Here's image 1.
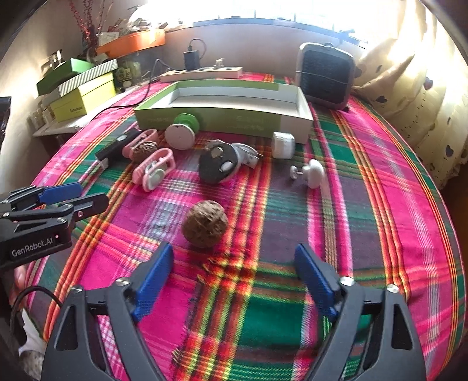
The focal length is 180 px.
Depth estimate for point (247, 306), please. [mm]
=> 95 mm or so.
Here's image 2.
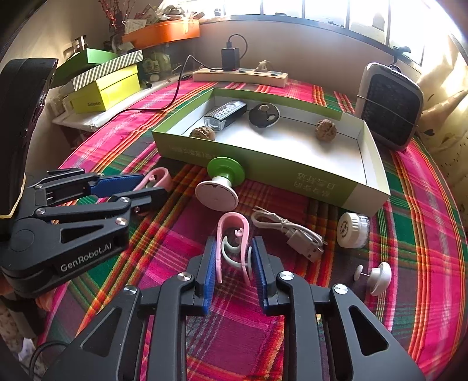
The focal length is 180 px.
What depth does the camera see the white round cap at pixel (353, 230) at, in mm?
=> I'd estimate 104 mm.
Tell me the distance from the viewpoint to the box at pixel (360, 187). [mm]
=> It's roughly 118 mm from the lens.
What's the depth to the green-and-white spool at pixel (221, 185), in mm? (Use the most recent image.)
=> The camera is 122 mm from the green-and-white spool at pixel (221, 185).
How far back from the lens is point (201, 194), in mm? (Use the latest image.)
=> About 135 mm.
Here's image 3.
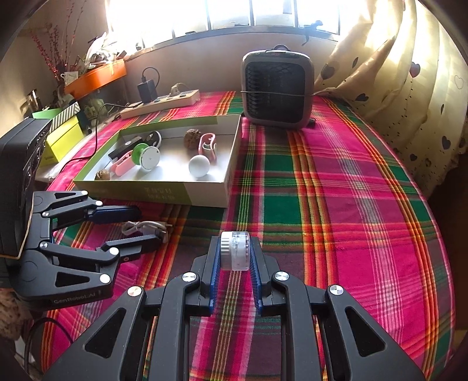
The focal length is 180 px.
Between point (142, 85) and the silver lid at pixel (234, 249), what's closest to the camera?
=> The silver lid at pixel (234, 249), it seems.
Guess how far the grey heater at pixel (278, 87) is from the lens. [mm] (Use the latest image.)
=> It's about 228 mm away.
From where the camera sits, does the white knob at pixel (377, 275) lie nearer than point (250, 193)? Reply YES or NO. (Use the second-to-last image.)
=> YES
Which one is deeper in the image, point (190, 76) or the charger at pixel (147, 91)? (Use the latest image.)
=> Point (190, 76) is more distant.
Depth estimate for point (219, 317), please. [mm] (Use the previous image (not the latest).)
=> Depth: 97 mm.
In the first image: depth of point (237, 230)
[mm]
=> Roughly 131 mm.
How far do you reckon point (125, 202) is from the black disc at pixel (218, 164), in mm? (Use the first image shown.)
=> That's roughly 95 mm.
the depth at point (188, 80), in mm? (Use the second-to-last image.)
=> 433 mm or so.
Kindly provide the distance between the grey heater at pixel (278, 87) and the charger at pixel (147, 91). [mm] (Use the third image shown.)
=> Just about 389 mm.
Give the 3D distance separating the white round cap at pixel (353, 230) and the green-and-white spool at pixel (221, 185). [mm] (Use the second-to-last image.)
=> Close to 98 mm.
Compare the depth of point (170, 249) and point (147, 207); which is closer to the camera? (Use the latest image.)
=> Point (170, 249) is closest.
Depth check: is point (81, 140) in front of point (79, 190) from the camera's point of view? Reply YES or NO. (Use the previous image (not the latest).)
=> NO
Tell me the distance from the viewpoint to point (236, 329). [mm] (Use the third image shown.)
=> 104 mm, roughly.
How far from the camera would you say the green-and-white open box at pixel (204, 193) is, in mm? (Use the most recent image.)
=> I'd estimate 166 mm.
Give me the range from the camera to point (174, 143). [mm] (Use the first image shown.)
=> The camera is 189 mm from point (174, 143).
